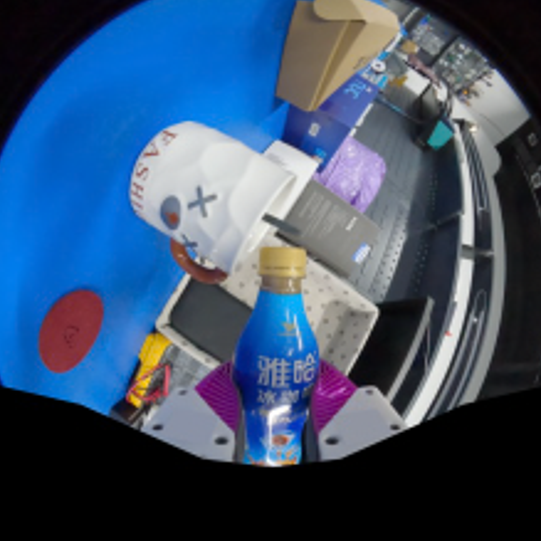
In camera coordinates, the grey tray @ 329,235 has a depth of 55.2 centimetres.
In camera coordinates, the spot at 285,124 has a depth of 41.2 centimetres.
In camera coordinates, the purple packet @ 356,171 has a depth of 56.9 centimetres.
